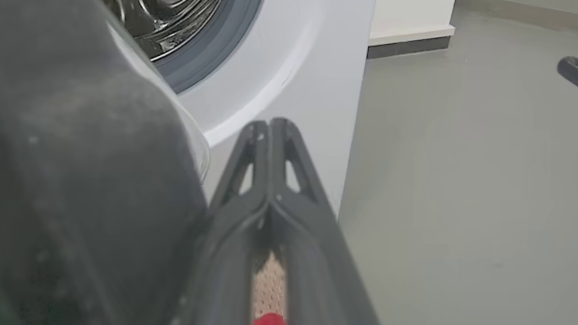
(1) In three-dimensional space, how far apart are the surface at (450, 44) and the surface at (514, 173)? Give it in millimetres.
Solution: Roughly 611 millimetres
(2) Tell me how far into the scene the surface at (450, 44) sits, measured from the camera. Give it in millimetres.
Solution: Roughly 1422 millimetres
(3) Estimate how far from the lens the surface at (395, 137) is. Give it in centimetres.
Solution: Roughly 103.7 centimetres
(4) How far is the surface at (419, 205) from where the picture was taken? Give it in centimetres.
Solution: Roughly 87.9 centimetres
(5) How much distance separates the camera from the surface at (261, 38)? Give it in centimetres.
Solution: Roughly 52.5 centimetres
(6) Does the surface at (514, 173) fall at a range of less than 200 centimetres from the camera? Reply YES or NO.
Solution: YES
